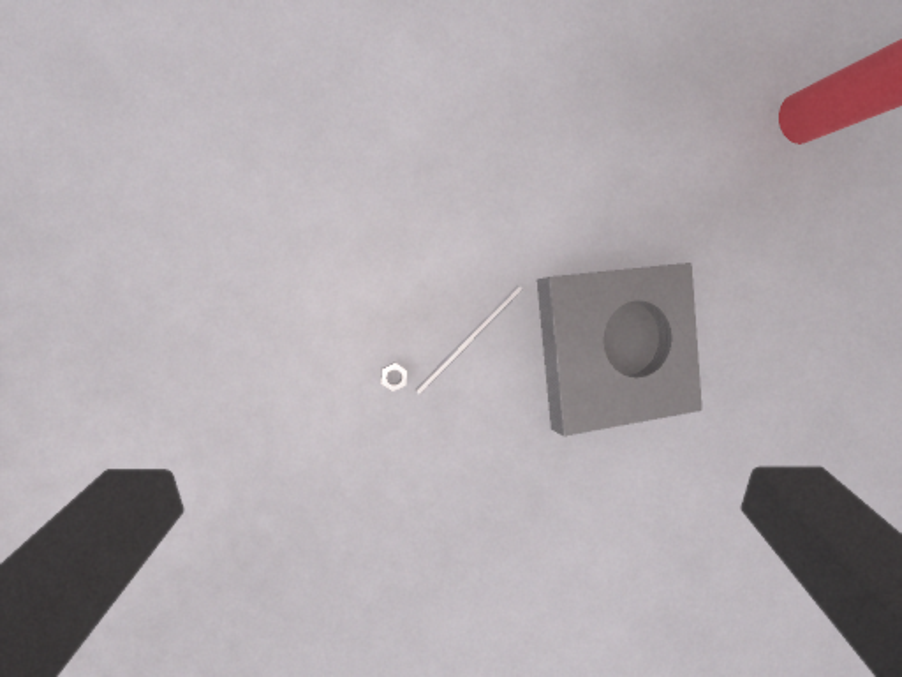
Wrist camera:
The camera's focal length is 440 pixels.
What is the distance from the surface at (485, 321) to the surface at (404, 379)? 4 centimetres
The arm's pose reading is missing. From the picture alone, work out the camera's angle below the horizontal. 77 degrees
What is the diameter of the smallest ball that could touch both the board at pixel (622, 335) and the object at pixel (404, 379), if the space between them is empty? 6 centimetres
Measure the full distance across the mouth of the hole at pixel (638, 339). 3 centimetres
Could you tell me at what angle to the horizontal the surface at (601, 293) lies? 0 degrees
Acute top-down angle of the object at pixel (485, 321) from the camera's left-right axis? 44 degrees
